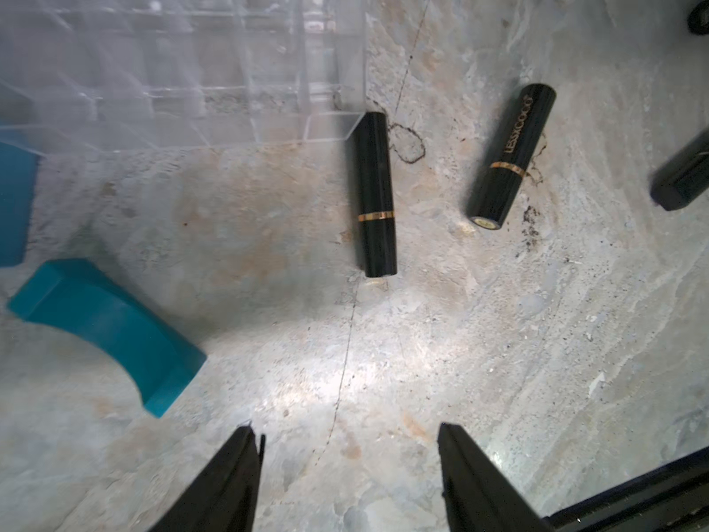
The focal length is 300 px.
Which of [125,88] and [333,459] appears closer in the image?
[125,88]

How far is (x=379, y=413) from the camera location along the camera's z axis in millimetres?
185

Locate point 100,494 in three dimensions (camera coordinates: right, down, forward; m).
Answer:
(-0.134, 0.113, 0.152)

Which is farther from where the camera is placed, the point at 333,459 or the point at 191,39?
the point at 333,459

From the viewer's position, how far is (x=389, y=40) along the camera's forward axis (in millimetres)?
169

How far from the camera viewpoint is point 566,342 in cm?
21.3

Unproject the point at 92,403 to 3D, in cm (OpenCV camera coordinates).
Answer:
(-13.4, 6.6, 14.8)

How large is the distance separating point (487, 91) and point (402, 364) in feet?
0.54

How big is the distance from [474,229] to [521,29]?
0.384ft

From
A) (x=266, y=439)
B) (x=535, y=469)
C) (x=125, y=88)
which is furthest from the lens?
(x=535, y=469)

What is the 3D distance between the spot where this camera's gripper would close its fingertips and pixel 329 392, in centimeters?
8.5

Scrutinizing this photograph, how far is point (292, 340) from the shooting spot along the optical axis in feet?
0.56

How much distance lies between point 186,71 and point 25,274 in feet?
0.39

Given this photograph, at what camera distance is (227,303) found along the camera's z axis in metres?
0.16

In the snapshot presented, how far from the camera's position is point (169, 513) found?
0.06 m

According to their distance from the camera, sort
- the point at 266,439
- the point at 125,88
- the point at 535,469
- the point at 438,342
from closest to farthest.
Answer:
the point at 125,88 < the point at 266,439 < the point at 438,342 < the point at 535,469

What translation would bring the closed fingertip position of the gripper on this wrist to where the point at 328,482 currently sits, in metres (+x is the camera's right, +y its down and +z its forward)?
(-0.015, 0.072, 0.086)

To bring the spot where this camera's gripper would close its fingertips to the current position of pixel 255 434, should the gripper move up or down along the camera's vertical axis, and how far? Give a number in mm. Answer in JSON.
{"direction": "down", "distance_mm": 39}

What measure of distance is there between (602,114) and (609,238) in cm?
7.9

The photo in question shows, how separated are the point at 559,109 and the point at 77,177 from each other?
10.90 inches

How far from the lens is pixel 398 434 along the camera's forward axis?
18.9 cm

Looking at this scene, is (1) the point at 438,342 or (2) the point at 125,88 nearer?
(2) the point at 125,88

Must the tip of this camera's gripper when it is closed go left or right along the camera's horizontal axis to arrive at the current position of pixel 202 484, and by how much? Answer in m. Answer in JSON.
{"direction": "left", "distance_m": 0.033}

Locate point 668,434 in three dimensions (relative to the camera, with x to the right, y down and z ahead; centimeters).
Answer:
(25.5, 12.8, 24.5)

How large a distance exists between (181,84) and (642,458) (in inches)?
15.74

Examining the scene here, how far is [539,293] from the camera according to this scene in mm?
205

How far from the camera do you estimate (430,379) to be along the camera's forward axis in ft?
0.63
